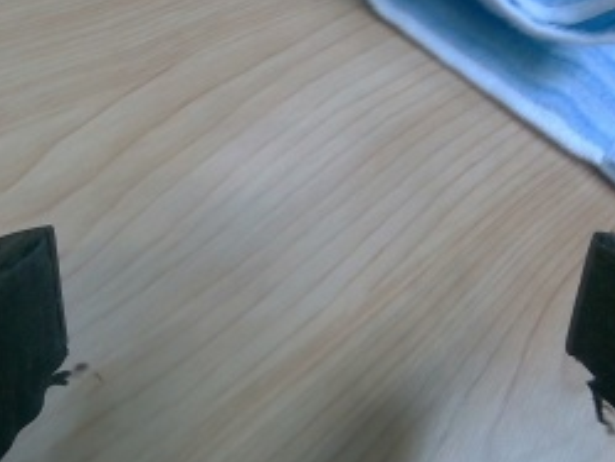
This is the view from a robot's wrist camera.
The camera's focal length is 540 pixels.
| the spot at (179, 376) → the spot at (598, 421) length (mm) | 97 |
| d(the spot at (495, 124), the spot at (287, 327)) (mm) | 97 |
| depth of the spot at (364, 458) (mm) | 113 |
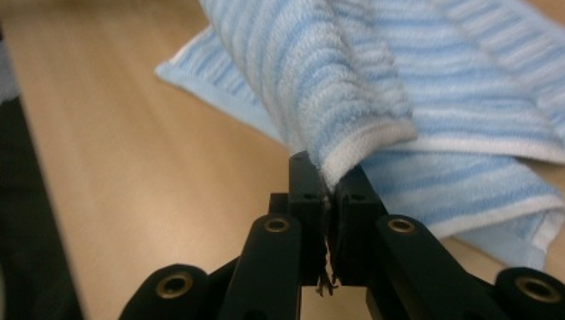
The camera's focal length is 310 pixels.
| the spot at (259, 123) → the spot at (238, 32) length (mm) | 56 |
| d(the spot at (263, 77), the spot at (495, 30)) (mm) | 174 |
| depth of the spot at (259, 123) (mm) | 197 |
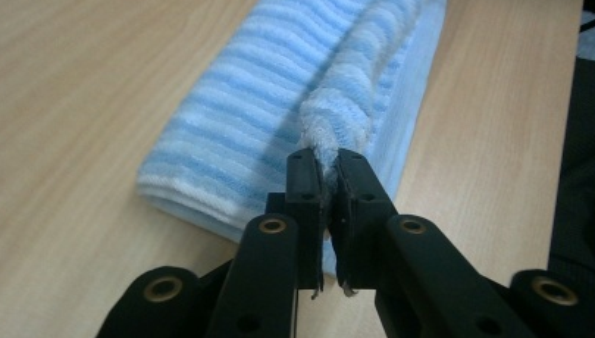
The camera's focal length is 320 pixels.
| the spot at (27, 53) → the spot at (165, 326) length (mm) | 211 |
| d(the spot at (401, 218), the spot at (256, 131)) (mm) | 113 |
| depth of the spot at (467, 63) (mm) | 225 |
